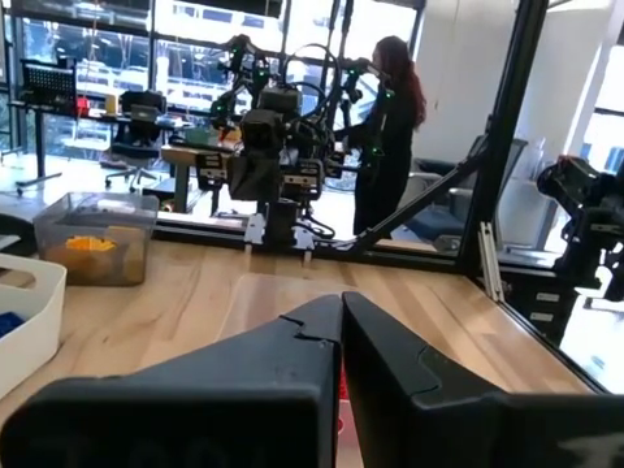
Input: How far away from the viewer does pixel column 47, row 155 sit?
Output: It's about 404.9 centimetres away.
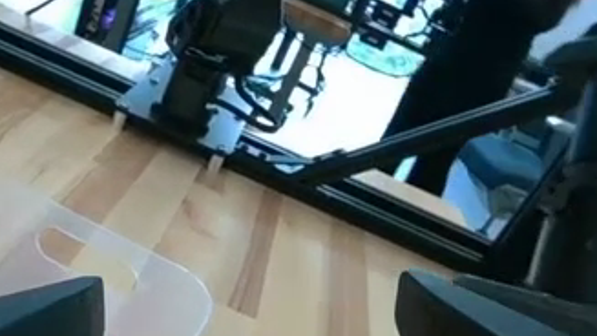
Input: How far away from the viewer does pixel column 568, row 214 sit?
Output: It's about 25.4 centimetres away.
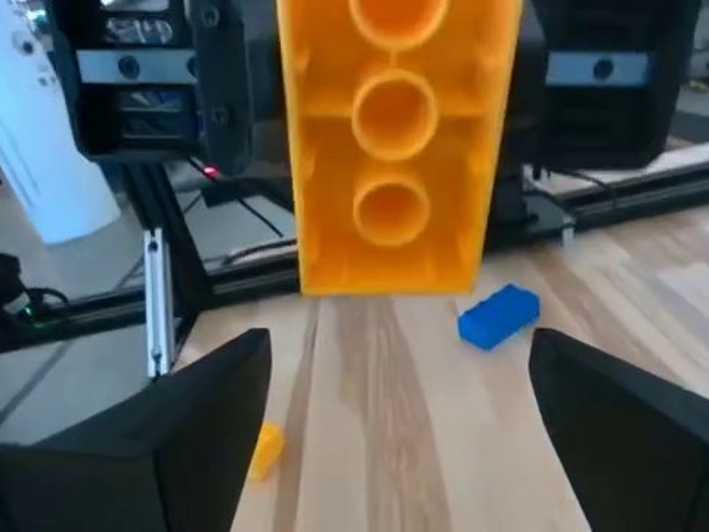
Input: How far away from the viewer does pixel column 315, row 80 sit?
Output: It's about 7.2 centimetres away.
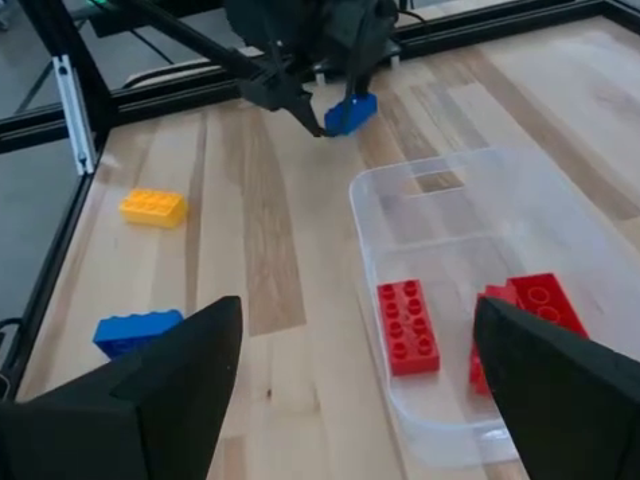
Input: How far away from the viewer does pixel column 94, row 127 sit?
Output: It's about 59.2 centimetres away.
